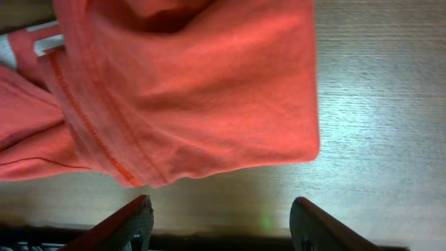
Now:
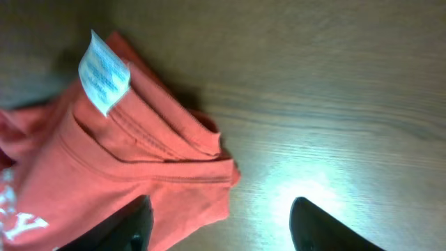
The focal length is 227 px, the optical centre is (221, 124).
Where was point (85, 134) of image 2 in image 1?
moved
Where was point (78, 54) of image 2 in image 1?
out of view
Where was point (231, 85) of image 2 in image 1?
out of view
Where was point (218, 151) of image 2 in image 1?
moved
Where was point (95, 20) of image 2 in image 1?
out of view
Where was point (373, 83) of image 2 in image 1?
out of view
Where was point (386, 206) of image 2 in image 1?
[432, 98]
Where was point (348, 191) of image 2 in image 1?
[383, 82]
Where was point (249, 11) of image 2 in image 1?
out of view
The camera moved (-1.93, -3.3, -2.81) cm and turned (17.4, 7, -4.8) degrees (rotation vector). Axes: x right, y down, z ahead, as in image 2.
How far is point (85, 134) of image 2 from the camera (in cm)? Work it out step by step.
In image 1: it moved, so can't triangulate
Depth by eye: about 16.0 cm
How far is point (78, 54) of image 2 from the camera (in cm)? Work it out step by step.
In image 1: out of view, so can't triangulate
Depth by eye: about 18.6 cm
